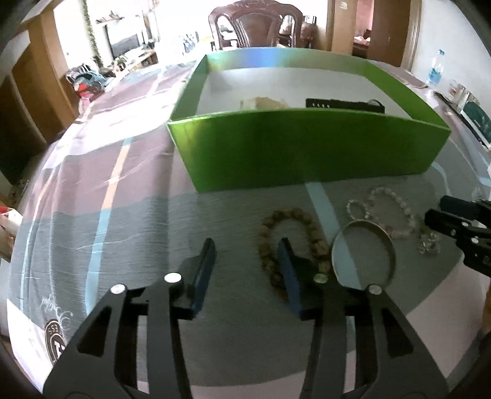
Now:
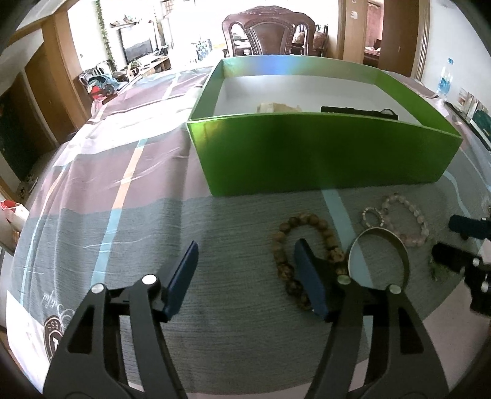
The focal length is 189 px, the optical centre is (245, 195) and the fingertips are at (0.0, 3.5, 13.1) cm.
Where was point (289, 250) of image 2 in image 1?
[273, 244]
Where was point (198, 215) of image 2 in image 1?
[183, 212]
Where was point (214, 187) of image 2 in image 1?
[197, 184]
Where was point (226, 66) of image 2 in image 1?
[210, 61]
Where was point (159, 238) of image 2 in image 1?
[147, 236]
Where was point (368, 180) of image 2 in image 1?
[352, 173]
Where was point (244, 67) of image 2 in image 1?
[229, 61]
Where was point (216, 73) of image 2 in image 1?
[199, 69]
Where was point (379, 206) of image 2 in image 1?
[364, 198]
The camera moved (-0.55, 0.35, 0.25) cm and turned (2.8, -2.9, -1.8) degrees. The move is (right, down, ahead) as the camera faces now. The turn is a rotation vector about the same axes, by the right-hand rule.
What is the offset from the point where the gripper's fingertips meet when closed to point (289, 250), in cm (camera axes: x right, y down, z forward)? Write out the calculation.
Same point in image 1: (273, 244)
Lens distortion: small
Corrected for the turn = (273, 244) rotated by (-2.8, 2.9, 1.8) degrees = (282, 256)
Shift in x = 282 - 289 = -7 px, too small to triangulate
Depth ≈ 12.6 cm
Right of the camera ≈ 3.0 cm
Down from the camera ≈ 3.9 cm
Offset = (right, down, depth) - fingertips = (3.0, 3.9, 12.6) - (0.0, 3.5, 13.1) = (3.0, 0.4, -0.5) cm
Is that point where the fingertips would close? maybe
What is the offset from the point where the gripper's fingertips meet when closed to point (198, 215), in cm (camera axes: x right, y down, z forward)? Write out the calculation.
Same point in image 1: (183, 212)
Lens distortion: small
Corrected for the turn = (183, 212) rotated by (-2.8, 2.9, 1.8) degrees = (192, 219)
Shift in x = 192 - 198 = -6 px, too small to triangulate
Depth ≈ 14.9 cm
Right of the camera ≈ -3.9 cm
Down from the camera ≈ 1.7 cm
Offset = (right, down, depth) - fingertips = (-3.9, 1.7, 14.9) - (0.0, 3.5, 13.1) = (-3.9, -1.8, 1.8) cm
Is that point where the fingertips would close? no
